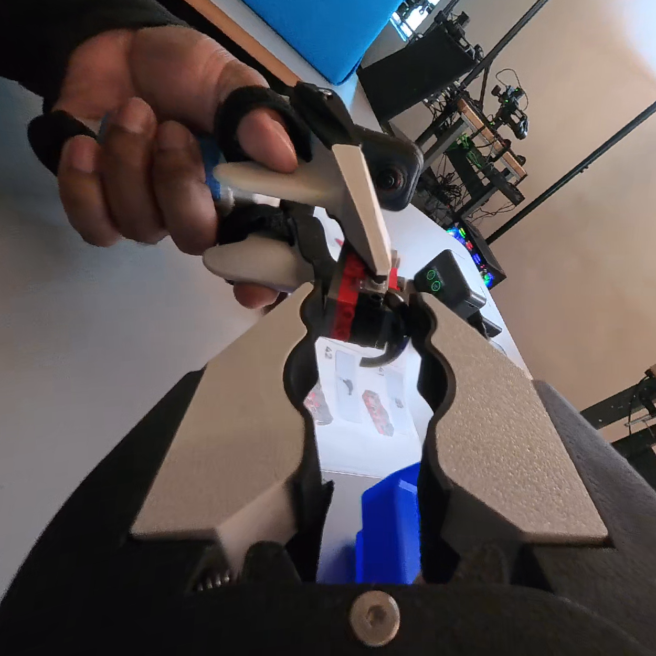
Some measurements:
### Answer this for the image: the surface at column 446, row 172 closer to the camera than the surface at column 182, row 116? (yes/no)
No.

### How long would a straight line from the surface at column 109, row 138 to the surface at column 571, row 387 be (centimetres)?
284.8

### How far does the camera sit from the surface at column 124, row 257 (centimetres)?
25.1

